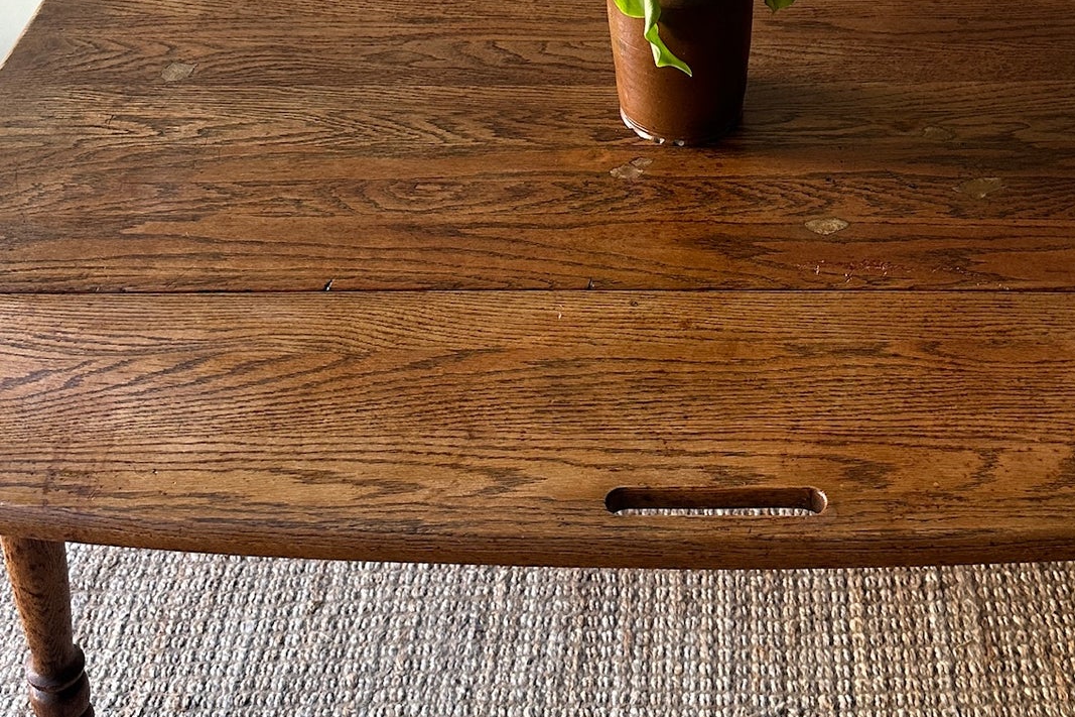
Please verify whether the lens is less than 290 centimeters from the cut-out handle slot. yes
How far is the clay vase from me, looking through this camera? around 176 centimeters
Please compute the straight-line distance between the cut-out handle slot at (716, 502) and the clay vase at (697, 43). around 37 centimeters
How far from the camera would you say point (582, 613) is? around 209 centimeters
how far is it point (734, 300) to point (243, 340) around 35 centimeters
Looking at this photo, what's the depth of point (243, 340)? around 165 centimeters
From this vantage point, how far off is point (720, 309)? around 168 centimeters
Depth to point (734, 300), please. around 169 centimeters
